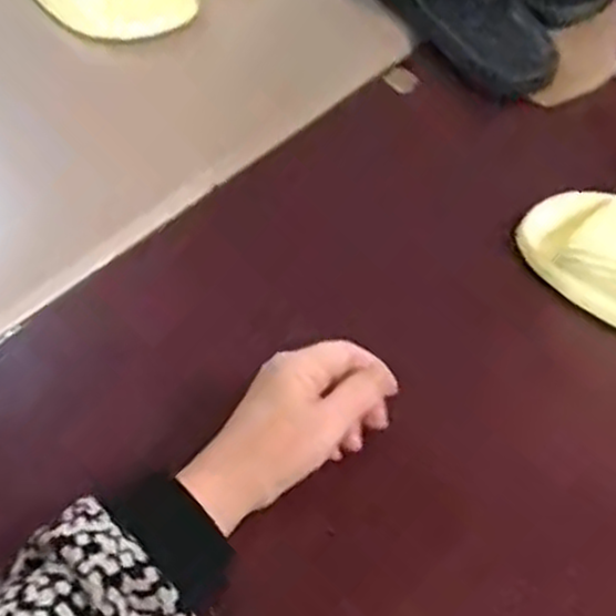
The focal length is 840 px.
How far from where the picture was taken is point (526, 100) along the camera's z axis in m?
0.744

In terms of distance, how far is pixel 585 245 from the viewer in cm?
58.5

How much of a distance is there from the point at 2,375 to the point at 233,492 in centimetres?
21.0

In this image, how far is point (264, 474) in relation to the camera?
0.460 m

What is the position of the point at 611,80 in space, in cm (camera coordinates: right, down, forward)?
(26.3, -19.5, 76.0)

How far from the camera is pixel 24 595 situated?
0.394 metres

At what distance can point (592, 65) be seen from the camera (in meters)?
0.766

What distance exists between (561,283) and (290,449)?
25.6 centimetres

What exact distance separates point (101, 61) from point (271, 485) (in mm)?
517

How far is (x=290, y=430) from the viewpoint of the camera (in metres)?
0.463

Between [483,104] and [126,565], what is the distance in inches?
20.23

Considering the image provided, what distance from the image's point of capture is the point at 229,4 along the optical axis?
84.3 cm

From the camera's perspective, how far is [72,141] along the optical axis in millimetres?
839

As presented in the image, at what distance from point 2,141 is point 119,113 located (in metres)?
0.115

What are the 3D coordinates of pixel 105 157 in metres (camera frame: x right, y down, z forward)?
(-0.205, -0.149, 0.859)

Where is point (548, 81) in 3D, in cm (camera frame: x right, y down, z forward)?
(20.8, -19.4, 75.6)

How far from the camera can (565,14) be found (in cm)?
80.4
